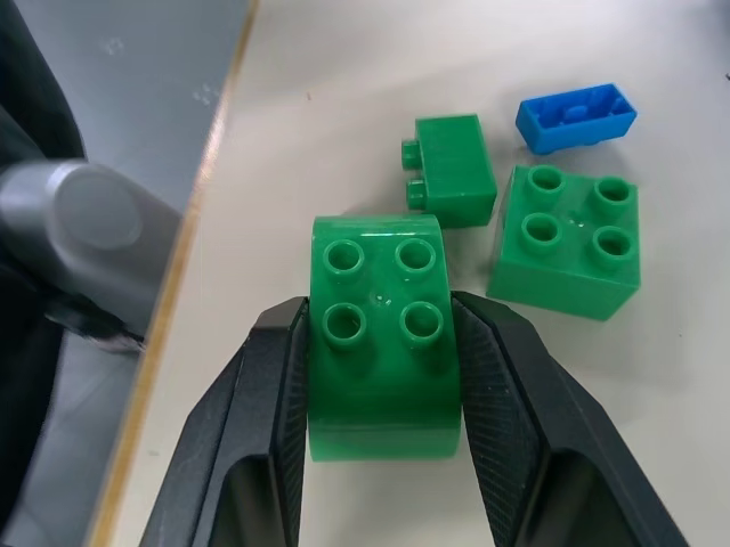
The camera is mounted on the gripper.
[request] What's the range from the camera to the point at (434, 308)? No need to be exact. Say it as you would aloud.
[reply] Eighty-nine millimetres.
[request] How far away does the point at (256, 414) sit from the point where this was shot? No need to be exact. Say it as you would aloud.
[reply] Sixty-three millimetres.
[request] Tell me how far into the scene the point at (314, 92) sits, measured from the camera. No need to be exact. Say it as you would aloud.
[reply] One hundred seventy-nine millimetres.
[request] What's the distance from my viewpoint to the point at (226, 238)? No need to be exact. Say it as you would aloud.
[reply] One hundred forty-five millimetres.
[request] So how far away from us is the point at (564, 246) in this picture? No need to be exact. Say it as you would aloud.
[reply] One hundred ten millimetres.
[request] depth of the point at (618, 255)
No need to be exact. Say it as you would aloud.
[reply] One hundred three millimetres.
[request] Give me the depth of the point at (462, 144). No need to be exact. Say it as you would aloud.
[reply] One hundred thirty-four millimetres.
